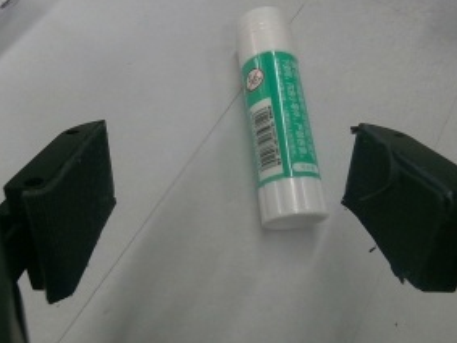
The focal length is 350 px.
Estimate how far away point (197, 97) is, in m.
0.168
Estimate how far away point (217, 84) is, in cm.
17.1
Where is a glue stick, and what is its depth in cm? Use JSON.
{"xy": [286, 164], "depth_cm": 13.1}
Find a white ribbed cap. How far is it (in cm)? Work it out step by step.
Position in the image: (265, 36)
Endpoints: (238, 39), (288, 26)
Size in pixels = √((288 − 238)² + (39 − 26)²) = 52 px
Real size ≈ 2.3 cm
Distance from the camera = focal length × real size / size in pixels = 350 × 2.3 / 52 = 15.5 cm
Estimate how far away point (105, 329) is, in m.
0.130
